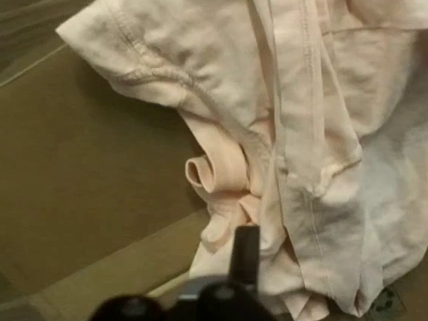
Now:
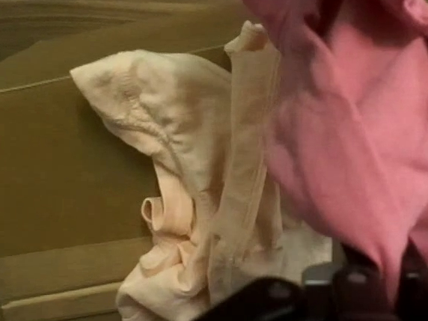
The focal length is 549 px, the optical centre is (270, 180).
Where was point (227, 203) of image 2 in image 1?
[284, 125]
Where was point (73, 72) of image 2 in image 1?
[60, 30]
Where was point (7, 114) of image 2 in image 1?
[3, 116]
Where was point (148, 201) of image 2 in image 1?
[191, 163]
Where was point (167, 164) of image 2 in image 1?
[199, 111]
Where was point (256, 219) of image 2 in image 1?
[325, 131]
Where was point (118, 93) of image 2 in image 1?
[118, 40]
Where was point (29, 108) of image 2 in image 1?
[25, 101]
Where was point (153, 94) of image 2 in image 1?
[159, 28]
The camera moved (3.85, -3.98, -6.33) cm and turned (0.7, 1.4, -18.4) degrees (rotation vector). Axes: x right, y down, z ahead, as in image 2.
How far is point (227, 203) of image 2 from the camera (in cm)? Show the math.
In image 1: (284, 125)
Lens distortion: small
Corrected for the turn = (284, 125) rotated by (-0.7, -1.4, 18.4) degrees = (286, 137)
Disparity in y = 137 - 203 = -66 px
Pixels from centre = 137 - 180 = -43 px
Depth = (focal length · move down - pixels from centre · move ahead) / disparity = (549 · (-3.98) - (-43) · (-6.33)) / (-66) = (-2185.02 - 272.19) / (-66) = -2457.21 / (-66) = 37.2 cm
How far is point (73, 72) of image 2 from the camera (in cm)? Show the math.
In image 1: (60, 30)
Lens distortion: small
Corrected for the turn = (60, 30) rotated by (-0.7, -1.4, 18.4) degrees = (103, -25)
Disparity in y = -25 - 72 = -97 px
Pixels from centre = -25 - 180 = -205 px
Depth = (focal length · move down - pixels from centre · move ahead) / disparity = (549 · (-3.98) - (-205) · (-6.33)) / (-97) = (-2185.02 - 1297.65) / (-97) = -3482.67 / (-97) = 35.9 cm
